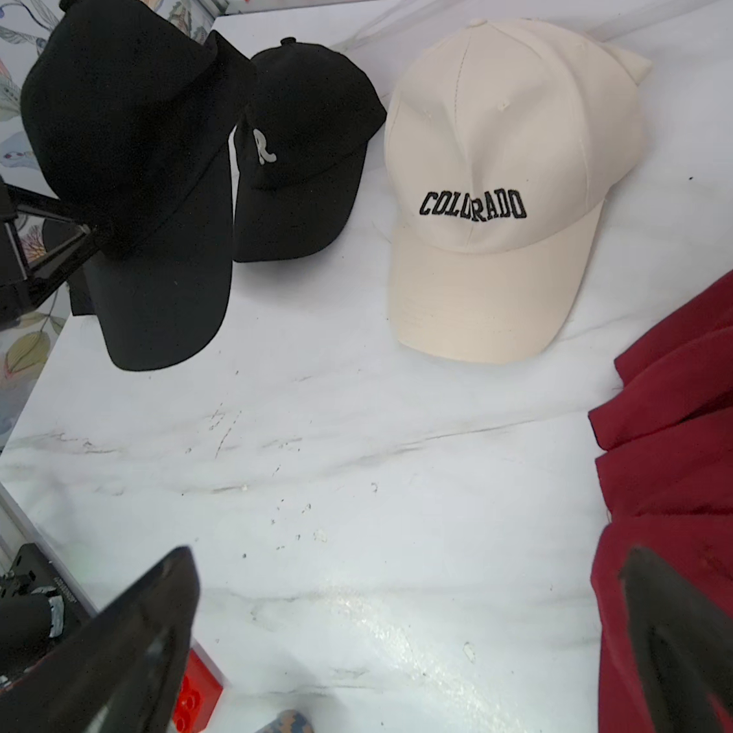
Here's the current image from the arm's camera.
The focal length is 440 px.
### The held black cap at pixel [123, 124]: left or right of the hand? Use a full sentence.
To reach the held black cap at pixel [123, 124], the hand has to go left.

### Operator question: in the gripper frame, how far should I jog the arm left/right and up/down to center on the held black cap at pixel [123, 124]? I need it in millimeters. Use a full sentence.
In the gripper frame, pointing the fingers straight at the held black cap at pixel [123, 124] calls for a shift of 169 mm to the left and 73 mm up.

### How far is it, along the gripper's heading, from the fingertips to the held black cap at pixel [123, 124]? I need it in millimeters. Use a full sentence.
Along the tool axis, the held black cap at pixel [123, 124] sits beyond the tool tip by 214 mm.

